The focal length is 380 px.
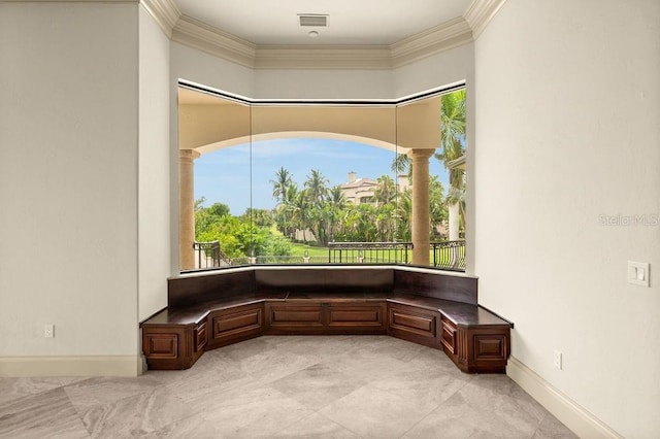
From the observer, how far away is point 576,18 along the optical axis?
2.40 metres

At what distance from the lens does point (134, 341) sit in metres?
3.34

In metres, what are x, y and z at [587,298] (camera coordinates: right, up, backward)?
(1.58, -0.48, -2.32)

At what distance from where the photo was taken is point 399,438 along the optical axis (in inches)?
92.2

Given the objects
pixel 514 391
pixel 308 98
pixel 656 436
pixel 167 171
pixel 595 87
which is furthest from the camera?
pixel 308 98

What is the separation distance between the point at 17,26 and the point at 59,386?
3.12 m

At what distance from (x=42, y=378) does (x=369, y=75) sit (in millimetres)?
4576

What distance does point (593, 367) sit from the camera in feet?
7.48

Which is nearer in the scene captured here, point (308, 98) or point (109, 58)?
point (109, 58)

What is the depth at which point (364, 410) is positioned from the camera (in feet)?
8.81

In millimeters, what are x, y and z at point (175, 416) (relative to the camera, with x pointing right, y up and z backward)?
(-1067, -1367, -2617)

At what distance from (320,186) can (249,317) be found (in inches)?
73.4

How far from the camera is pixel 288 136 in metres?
4.88

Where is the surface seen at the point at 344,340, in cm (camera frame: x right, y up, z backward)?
(17, -134, -419)

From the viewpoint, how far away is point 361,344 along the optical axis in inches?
160

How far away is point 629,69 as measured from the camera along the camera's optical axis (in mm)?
2008

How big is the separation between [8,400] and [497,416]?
3.59 m

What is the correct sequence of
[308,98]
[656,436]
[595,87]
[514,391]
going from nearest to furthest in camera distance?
[656,436]
[595,87]
[514,391]
[308,98]

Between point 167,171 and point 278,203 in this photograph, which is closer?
point 167,171

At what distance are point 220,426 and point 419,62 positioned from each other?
417 cm

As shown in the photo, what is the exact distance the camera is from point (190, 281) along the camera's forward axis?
4070mm

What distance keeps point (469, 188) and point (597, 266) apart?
1920 millimetres

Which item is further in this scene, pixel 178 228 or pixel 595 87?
pixel 178 228
